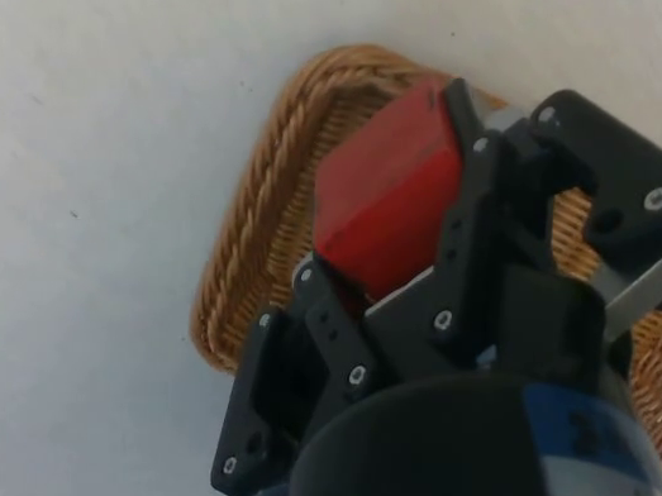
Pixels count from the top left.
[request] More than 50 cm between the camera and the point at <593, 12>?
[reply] no
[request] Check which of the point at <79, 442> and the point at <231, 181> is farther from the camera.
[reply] The point at <79, 442> is further away.
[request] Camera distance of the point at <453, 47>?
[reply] That's 36.5 cm.
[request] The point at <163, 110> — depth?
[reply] Its depth is about 38.5 cm.
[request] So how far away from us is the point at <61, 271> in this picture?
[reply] I'd say 44.9 cm.
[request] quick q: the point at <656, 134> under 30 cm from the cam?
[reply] no
